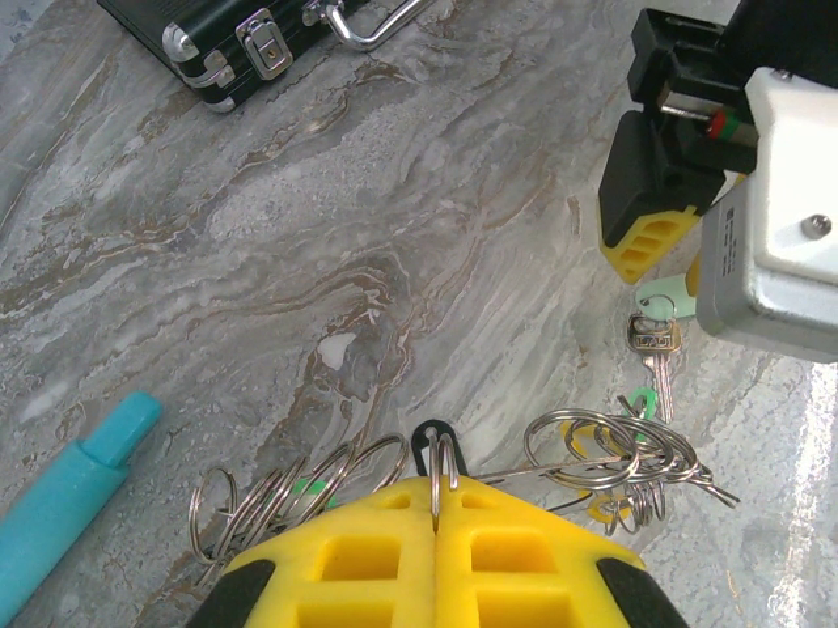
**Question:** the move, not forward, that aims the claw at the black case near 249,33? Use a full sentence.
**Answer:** Along its own axes, the gripper should go toward the black case near 249,33 by 115 millimetres to the left and 94 millimetres up.

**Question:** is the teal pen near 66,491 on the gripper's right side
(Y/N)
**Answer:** N

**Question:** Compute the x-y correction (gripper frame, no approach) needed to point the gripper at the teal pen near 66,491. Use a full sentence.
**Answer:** It's 174 millimetres to the left and 109 millimetres down in the gripper's frame.

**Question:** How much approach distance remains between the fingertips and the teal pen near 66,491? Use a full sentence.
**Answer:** Projected onto the approach axis, the distance from the fingertips to the teal pen near 66,491 comes to 112 millimetres.

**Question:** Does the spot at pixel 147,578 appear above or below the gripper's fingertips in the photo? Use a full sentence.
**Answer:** In the photo, the spot at pixel 147,578 is below the gripper's fingertips.

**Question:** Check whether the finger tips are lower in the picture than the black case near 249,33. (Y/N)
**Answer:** Y.

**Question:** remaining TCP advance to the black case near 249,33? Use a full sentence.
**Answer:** The forward offset of the black case near 249,33 from the gripper's fingertips along the approach axis is 295 millimetres.

